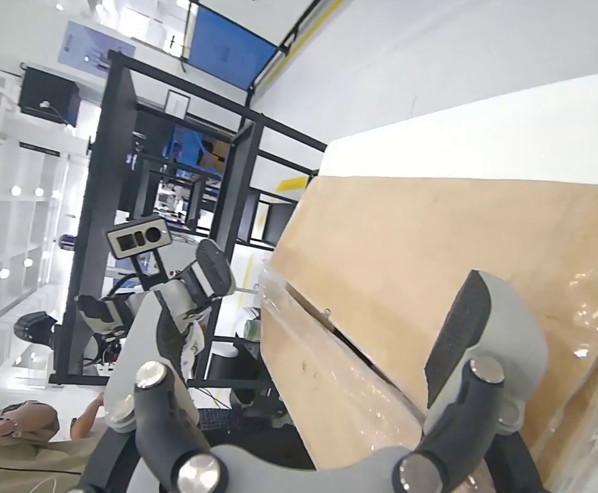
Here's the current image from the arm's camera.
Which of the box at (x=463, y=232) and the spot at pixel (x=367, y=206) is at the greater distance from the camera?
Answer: spot at pixel (x=367, y=206)
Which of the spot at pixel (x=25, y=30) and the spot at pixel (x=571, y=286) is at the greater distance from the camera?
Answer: spot at pixel (x=25, y=30)
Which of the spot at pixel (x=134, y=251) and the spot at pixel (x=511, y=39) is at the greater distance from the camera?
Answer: spot at pixel (x=511, y=39)
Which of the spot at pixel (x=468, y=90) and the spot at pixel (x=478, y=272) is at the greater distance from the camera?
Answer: spot at pixel (x=468, y=90)
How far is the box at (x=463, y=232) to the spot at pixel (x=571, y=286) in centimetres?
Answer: 5.1
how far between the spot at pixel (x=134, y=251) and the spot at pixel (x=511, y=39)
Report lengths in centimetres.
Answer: 138.6
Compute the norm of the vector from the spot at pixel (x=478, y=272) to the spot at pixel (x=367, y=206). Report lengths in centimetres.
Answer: 13.2
